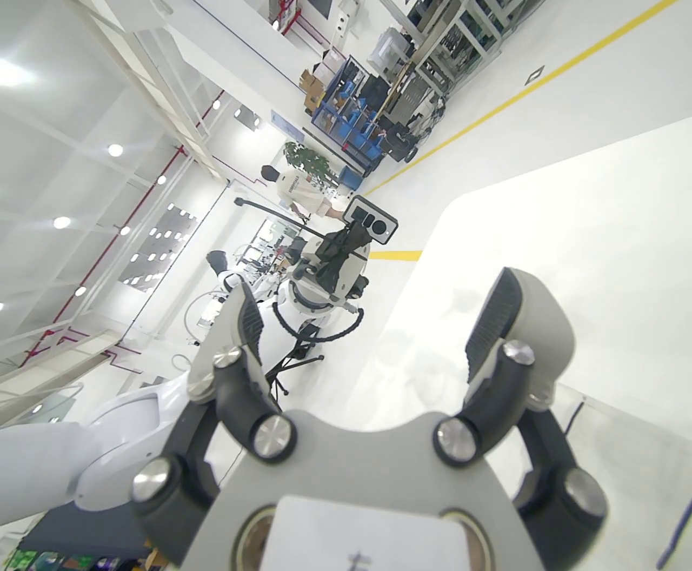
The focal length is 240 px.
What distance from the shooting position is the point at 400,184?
3375 millimetres

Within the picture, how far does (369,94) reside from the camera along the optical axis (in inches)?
165.75

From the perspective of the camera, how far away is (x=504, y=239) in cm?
40.7

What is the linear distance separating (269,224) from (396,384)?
20.702ft

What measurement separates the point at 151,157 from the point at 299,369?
6.10 m

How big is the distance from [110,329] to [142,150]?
418.8cm

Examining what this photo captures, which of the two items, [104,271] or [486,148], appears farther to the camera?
[104,271]

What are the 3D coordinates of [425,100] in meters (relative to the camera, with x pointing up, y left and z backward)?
(2.680, -0.938, -3.870)

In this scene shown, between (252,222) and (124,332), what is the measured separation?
391.6 centimetres

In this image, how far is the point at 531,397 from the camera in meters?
0.07

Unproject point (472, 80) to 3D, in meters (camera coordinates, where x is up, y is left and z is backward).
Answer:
(2.368, -1.345, -3.060)

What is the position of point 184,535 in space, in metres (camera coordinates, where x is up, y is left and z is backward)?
(-0.057, 0.039, -0.051)

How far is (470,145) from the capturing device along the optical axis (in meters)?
2.26

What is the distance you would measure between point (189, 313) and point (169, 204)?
2.68m

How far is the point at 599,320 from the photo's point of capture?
0.800ft

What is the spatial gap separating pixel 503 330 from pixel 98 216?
713.8cm

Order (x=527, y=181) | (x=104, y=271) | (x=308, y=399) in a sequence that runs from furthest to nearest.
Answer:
(x=104, y=271)
(x=308, y=399)
(x=527, y=181)

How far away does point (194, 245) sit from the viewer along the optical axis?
5.87 metres

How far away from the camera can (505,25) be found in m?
2.78

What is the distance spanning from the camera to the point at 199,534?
45 millimetres

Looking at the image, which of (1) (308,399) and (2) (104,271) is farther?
(2) (104,271)

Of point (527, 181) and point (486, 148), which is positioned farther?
point (486, 148)

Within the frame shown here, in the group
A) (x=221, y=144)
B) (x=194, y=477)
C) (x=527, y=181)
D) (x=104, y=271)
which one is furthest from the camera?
(x=221, y=144)
